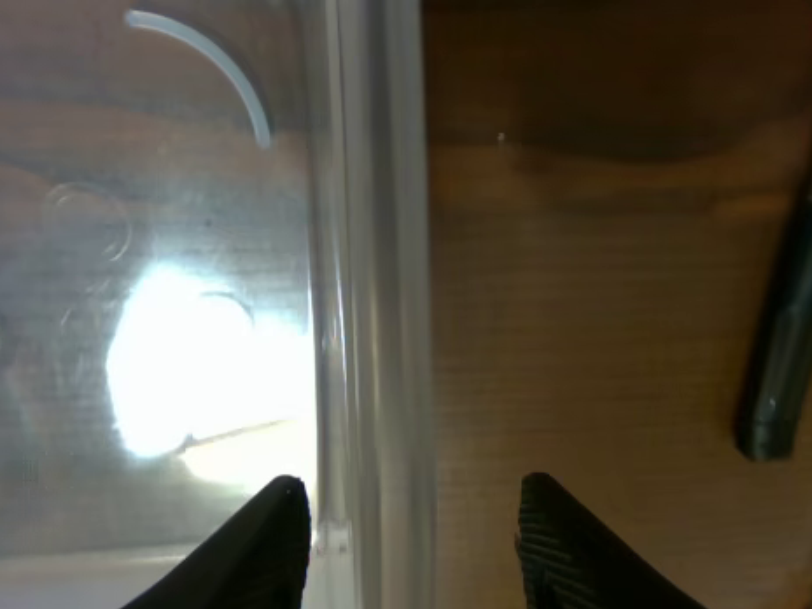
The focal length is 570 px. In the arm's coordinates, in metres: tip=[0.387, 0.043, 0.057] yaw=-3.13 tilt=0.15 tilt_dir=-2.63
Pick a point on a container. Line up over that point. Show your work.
Container: at (139, 273)
Where the gripper would land: (372, 352)
Error right in the picture ≈ -0.059 m
Error up in the picture ≈ 0.025 m
Picture right, in the arm's axes = (cos(yaw), sin(yaw)) = (cos(-3.13), sin(-3.13)) = (-1.000, -0.012)
Picture up, in the arm's axes = (-sin(yaw), cos(yaw)) = (0.012, -1.000)
Move = error right · picture right + error up · picture up = -0.059 · (-1.000, -0.012) + 0.025 · (0.012, -1.000) = (0.059, -0.024) m
New position = tip + move = (0.387, 0.043) + (0.059, -0.024) = (0.446, 0.019) m
Distance to move = √(0.059² + (-0.024)²) = 0.064 m
Lined up before the move (within 0.02 m)? 0.064 ≥ 0.02, so no
